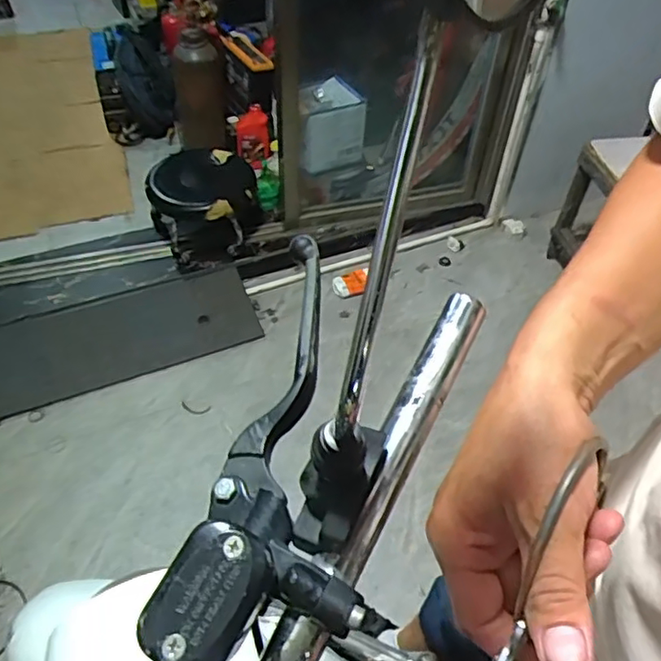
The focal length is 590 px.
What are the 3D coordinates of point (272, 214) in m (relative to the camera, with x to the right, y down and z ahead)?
(-0.190, -0.378, 1.933)

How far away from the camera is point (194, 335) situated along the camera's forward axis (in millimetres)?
1644

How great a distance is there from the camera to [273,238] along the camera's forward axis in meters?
1.835

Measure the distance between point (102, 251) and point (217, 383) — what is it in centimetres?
59.4

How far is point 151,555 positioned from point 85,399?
1.534 feet

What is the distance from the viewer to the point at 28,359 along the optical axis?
5.096 feet

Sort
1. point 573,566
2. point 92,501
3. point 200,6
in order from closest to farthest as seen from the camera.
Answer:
1. point 573,566
2. point 92,501
3. point 200,6

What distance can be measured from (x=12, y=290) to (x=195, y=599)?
1.686m

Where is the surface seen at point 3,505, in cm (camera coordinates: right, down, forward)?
(-72.0, 38.5, 130.5)

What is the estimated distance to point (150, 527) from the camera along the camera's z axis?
4.285 feet

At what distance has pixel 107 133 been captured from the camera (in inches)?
87.38

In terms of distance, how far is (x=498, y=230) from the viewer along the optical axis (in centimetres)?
200.0

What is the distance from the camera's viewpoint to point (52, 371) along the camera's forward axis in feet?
5.077

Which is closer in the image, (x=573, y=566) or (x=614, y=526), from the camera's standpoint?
(x=573, y=566)

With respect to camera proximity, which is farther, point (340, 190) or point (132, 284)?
point (340, 190)

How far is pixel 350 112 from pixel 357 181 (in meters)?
0.331

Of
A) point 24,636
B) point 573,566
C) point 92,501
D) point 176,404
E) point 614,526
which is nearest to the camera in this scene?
point 573,566

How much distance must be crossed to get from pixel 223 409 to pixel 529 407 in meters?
1.283

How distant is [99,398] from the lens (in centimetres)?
152.5

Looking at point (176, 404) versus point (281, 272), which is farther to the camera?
point (281, 272)

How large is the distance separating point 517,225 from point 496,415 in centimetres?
184.2

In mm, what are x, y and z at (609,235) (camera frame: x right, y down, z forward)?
(156, -53, 331)

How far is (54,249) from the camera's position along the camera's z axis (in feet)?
5.766
